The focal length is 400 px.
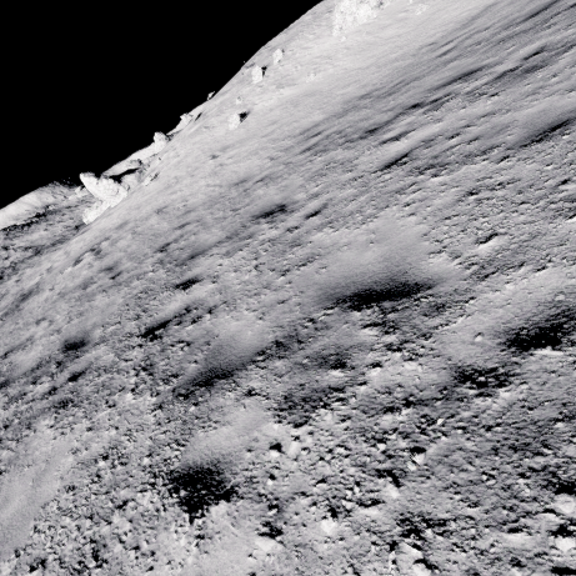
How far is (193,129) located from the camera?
21.2 m

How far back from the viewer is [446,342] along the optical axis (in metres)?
2.47

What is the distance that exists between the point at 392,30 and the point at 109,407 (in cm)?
1569

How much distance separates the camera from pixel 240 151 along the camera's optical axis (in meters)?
13.1

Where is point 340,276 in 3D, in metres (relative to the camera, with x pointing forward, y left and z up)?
(3.94, -0.53, 0.12)

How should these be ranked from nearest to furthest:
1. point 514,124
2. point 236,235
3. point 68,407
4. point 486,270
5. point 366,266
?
point 486,270 → point 366,266 → point 514,124 → point 68,407 → point 236,235

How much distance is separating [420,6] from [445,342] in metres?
16.3

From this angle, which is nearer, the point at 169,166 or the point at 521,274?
the point at 521,274

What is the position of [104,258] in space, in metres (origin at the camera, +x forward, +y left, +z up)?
(11.93, 5.34, 0.89)

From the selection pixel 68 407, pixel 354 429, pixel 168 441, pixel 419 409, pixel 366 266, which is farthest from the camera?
pixel 68 407

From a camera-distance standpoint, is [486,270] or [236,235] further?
[236,235]

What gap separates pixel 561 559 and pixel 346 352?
1727 millimetres

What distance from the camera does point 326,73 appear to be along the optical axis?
15.0 meters

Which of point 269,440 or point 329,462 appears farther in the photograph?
point 269,440

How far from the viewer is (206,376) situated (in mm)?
3823

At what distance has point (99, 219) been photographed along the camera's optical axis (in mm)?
24322

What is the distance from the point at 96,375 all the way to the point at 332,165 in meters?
5.09

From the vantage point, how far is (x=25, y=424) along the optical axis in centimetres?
545

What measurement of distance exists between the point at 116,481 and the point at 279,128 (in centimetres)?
1171

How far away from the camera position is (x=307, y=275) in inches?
173

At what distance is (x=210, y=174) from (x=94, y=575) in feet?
38.5

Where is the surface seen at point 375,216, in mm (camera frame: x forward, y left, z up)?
(4562, -1017, 829)

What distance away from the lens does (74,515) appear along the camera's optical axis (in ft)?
10.7
